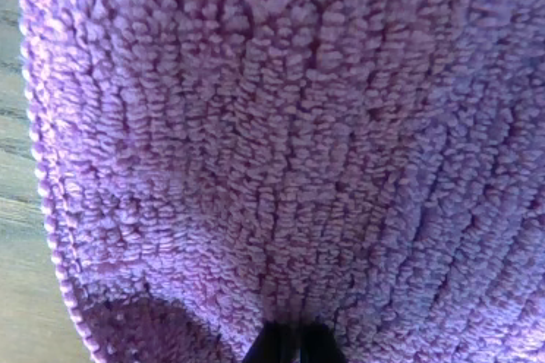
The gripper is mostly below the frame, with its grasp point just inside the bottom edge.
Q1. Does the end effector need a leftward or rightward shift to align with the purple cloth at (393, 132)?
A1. right

